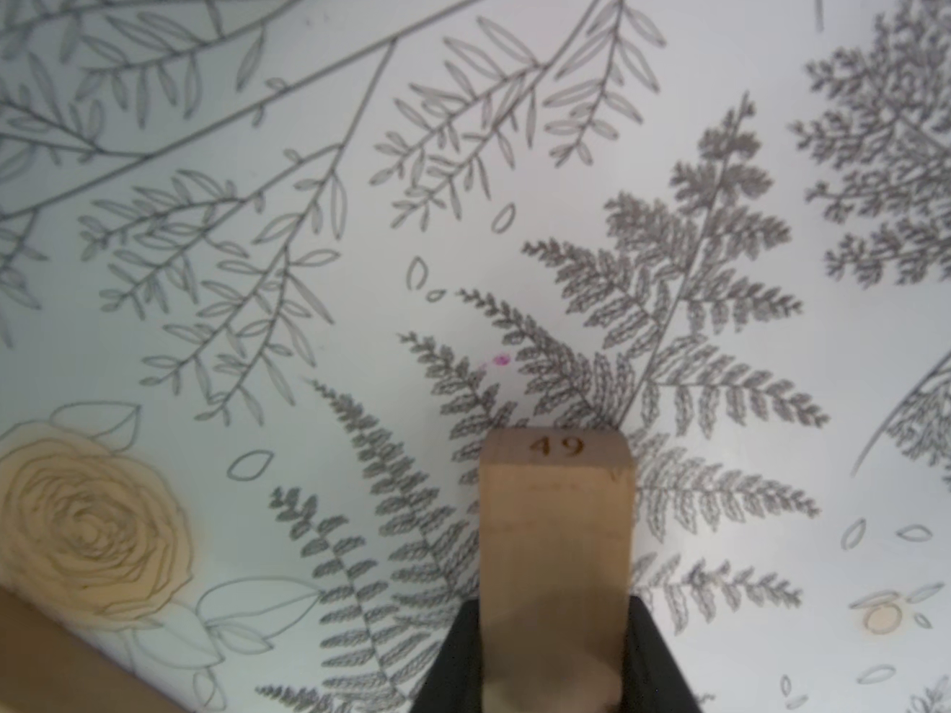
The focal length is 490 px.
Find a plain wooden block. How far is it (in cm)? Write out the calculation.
Pixel: (554, 476)
Edge pixels: (479, 604), (627, 604)
Apparent span = 627 - 479 = 148 px
True span ~ 2.5 cm
Distance = focal length * true span / apparent span = 490 * 2.5 / 148 = 8.3 cm
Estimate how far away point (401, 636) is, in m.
0.100
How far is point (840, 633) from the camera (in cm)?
10.2
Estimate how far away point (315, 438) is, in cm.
8.8
